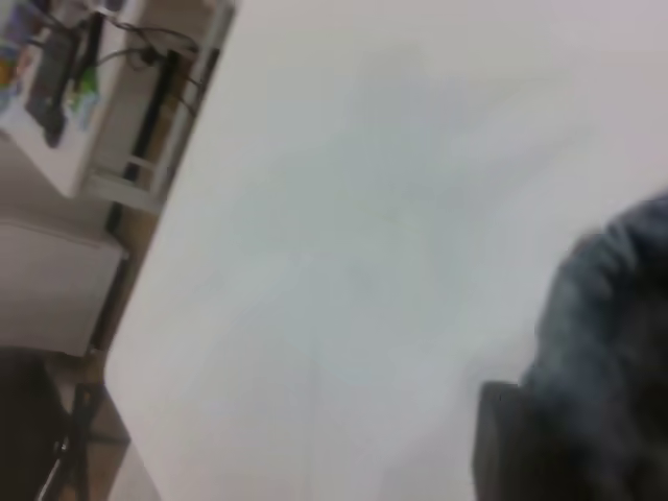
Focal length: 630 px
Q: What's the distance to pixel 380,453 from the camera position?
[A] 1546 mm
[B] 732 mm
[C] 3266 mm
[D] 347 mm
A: D
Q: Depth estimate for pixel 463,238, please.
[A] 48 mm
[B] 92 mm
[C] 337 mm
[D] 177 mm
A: C
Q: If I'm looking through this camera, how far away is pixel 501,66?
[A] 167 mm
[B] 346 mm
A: B
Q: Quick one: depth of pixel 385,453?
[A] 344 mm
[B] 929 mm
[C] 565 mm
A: A
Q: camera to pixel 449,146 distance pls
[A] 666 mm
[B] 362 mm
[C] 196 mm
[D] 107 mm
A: B
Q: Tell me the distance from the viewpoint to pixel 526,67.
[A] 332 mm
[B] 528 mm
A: A
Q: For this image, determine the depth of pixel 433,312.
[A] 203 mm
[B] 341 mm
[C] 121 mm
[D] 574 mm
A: B
